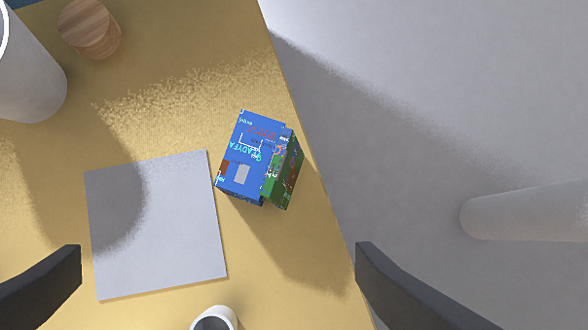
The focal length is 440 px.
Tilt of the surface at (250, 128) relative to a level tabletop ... 0°
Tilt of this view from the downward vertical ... 9°
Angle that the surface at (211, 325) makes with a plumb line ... 90°
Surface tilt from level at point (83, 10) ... 0°
